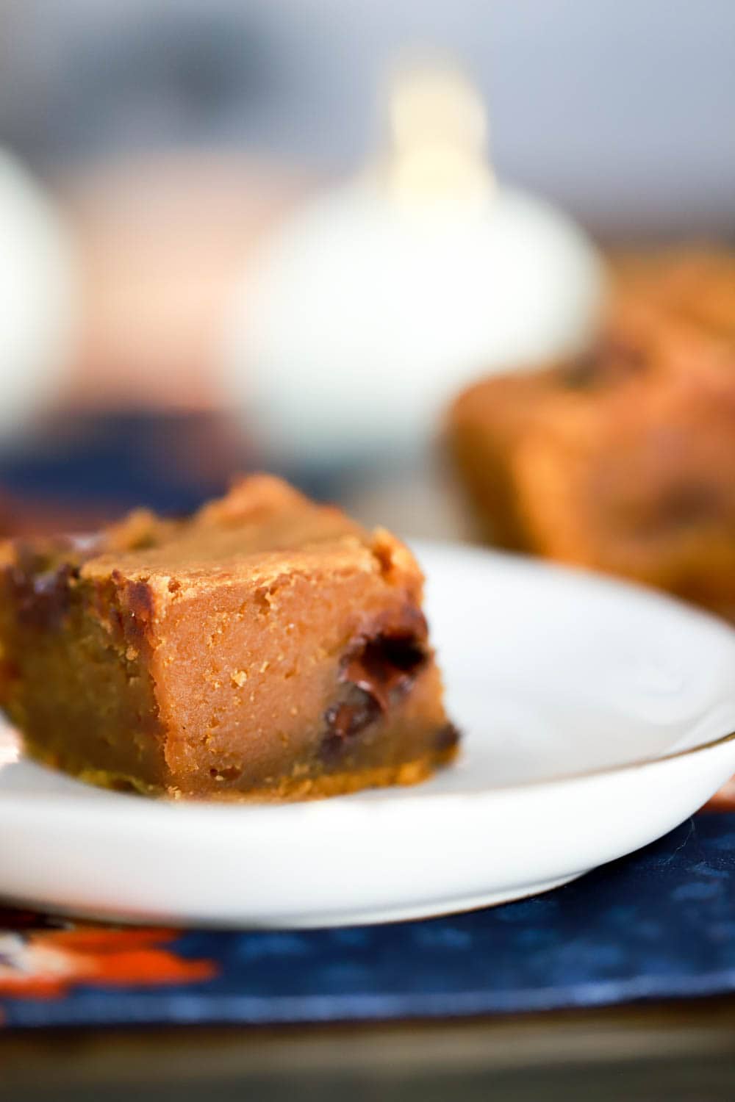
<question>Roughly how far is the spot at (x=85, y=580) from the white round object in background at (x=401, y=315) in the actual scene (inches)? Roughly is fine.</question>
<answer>9</answer>
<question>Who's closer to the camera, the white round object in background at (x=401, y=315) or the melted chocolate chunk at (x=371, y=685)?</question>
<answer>melted chocolate chunk</answer>
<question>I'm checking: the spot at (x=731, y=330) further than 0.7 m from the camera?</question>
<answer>nope</answer>
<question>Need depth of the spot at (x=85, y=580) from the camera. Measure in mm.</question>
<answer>268</answer>
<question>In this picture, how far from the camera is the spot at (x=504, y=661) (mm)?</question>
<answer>305</answer>
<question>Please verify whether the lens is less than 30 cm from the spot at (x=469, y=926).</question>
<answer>yep</answer>
